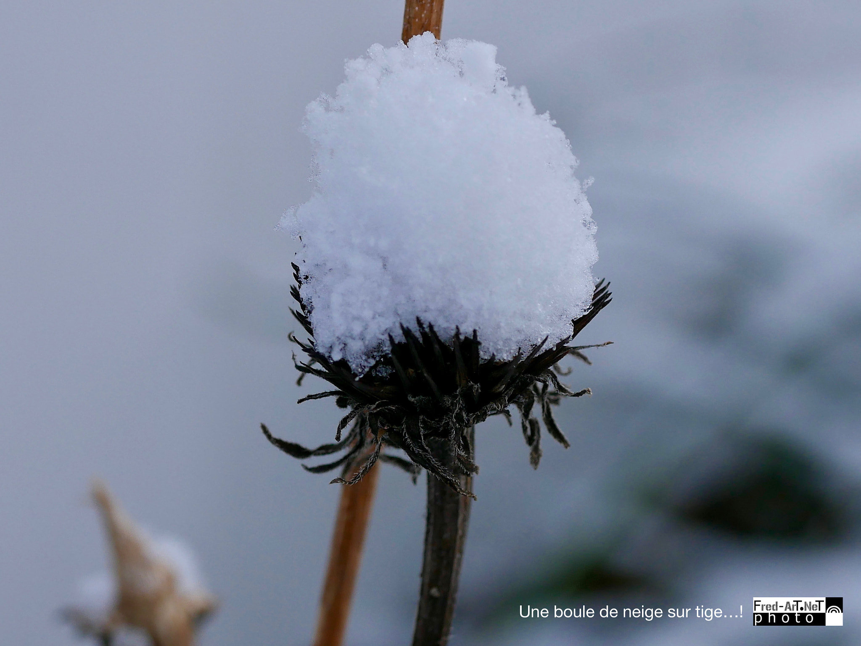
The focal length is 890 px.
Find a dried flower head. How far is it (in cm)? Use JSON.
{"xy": [435, 396], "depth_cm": 8.9}
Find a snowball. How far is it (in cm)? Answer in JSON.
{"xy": [439, 206], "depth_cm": 8.8}
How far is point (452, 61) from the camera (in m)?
0.096
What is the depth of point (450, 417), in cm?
9.0
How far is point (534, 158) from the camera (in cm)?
9.1
